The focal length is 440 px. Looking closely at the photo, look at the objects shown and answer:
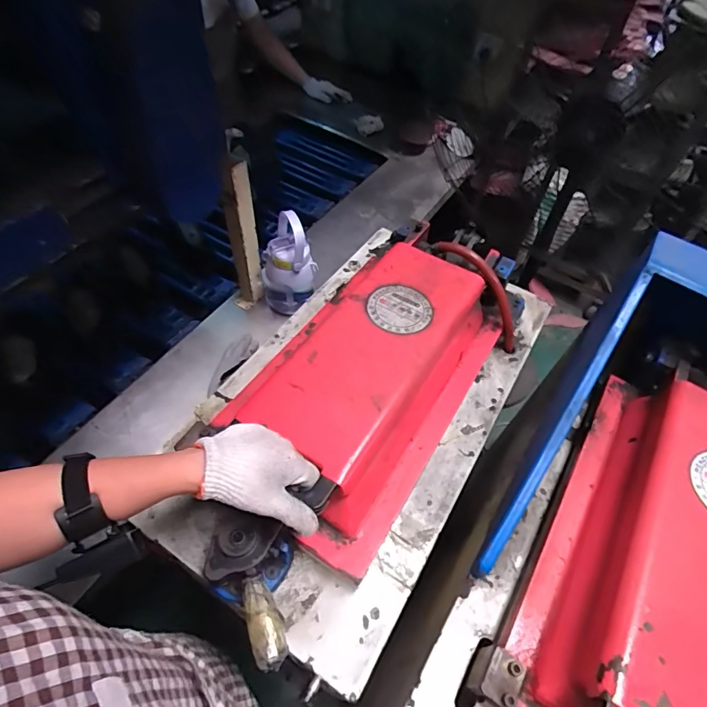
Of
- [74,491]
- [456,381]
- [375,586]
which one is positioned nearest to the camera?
[74,491]

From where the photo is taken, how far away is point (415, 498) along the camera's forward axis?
625 mm

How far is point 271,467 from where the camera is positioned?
0.464 m

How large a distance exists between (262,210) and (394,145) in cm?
51.7

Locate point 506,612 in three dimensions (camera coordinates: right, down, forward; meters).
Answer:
(0.187, 0.316, 0.544)

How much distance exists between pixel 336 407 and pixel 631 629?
0.370 m

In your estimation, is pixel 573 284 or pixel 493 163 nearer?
pixel 493 163

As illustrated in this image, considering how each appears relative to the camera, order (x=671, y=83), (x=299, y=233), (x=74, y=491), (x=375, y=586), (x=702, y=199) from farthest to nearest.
(x=702, y=199)
(x=671, y=83)
(x=299, y=233)
(x=375, y=586)
(x=74, y=491)

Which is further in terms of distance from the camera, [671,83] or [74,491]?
[671,83]

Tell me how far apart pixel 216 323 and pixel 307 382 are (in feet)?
1.690

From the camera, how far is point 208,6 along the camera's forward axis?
4.057 feet

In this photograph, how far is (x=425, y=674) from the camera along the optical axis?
0.505 metres

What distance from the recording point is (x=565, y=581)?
0.525 metres

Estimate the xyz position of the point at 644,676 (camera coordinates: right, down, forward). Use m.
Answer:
(0.266, 0.295, 0.406)

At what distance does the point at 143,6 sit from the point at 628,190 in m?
1.769

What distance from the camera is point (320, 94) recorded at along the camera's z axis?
1.558 meters

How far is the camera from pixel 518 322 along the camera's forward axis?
2.777ft

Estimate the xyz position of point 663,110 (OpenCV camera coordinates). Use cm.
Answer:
(99.8, -78.2, 143.3)

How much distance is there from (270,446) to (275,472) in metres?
0.031

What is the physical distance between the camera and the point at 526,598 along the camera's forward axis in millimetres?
516

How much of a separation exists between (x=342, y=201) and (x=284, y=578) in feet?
3.324

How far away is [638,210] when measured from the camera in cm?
176.4

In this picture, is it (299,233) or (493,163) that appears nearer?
(299,233)
